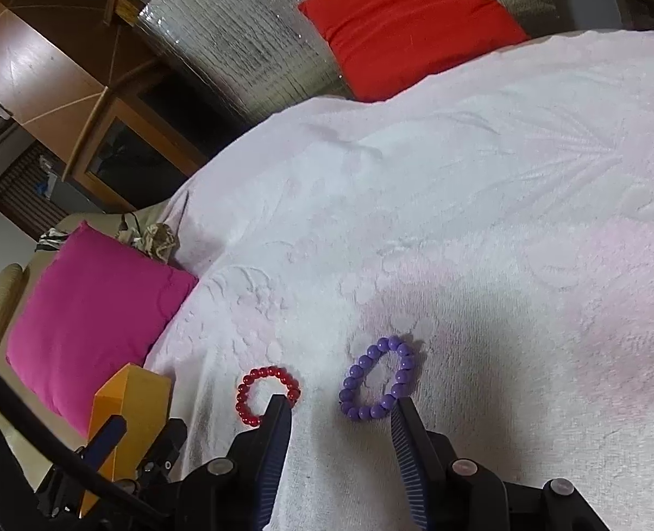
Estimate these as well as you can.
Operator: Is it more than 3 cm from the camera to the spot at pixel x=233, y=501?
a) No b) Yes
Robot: b
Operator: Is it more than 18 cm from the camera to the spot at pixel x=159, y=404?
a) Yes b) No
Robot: a
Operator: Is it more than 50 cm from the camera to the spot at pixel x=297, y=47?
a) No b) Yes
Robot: b
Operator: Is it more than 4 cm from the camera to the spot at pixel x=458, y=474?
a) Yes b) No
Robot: a
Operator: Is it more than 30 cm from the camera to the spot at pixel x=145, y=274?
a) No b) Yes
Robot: b
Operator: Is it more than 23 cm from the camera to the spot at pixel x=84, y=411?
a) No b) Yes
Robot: b
